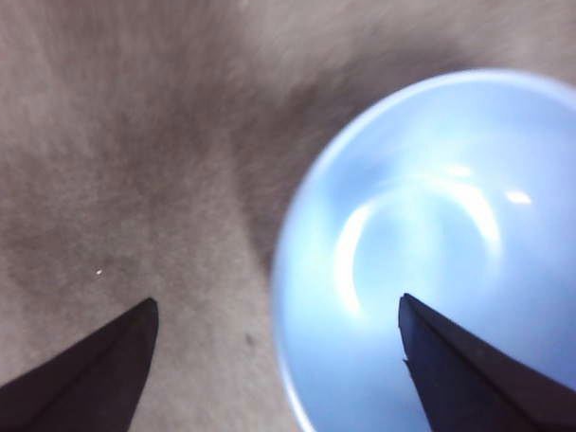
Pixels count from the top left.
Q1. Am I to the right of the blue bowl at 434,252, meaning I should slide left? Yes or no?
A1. No.

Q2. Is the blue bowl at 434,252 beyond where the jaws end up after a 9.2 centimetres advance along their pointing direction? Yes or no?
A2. No.

